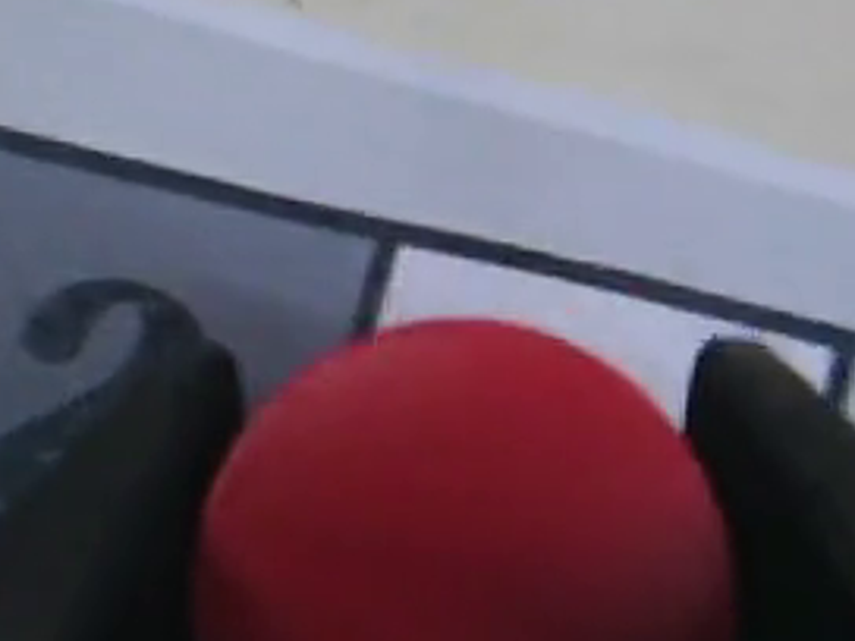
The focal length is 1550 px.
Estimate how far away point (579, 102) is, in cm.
15.8
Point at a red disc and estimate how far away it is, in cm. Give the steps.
Pixel: (466, 589)
Edge pixels: (196, 614), (730, 614)
Apparent size = 730 - 196 = 534 px
True size ≈ 3.3 cm
Distance from the camera = focal length · true size / apparent size = 1550 · 3.3 / 534 = 9.6 cm
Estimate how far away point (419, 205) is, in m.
0.15
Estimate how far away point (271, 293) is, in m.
0.15
